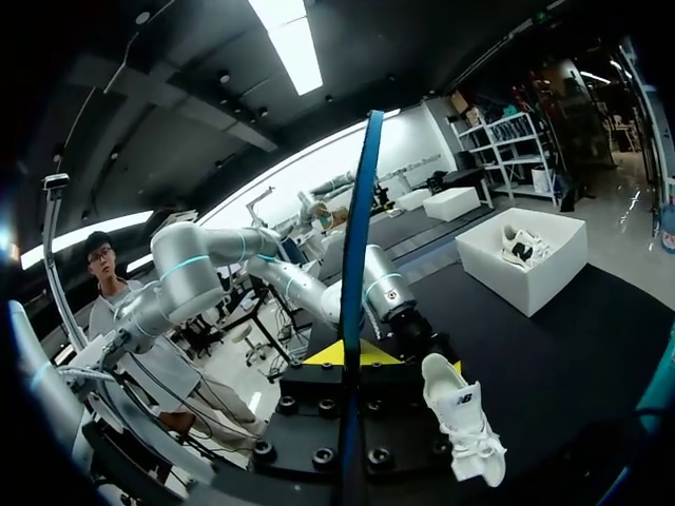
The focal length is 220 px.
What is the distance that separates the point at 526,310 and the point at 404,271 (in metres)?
0.649

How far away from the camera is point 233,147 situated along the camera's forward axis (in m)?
3.774

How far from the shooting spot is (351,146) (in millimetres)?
4289

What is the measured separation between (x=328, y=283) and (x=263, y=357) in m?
1.757

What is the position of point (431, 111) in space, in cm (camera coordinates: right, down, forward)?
(175.9, -332.6, 393.8)

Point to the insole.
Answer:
[358,242]

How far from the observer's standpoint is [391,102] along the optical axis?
393.0cm

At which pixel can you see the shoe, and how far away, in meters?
(463, 423), 0.224 meters

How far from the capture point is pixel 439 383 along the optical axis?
13.04 inches

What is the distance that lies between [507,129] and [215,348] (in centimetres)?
640.7

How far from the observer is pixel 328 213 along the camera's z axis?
14.535 feet

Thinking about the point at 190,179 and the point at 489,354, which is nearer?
the point at 489,354

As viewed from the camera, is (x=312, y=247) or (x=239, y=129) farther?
(x=312, y=247)

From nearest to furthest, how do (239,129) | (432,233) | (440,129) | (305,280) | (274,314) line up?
1. (305,280)
2. (432,233)
3. (239,129)
4. (274,314)
5. (440,129)

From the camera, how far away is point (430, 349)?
1.337 feet

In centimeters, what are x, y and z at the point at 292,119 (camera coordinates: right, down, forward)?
(-131.5, -302.4, 397.9)

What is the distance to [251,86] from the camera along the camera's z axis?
220.7 cm

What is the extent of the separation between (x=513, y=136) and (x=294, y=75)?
3201 millimetres

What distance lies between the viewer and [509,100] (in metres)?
1.897
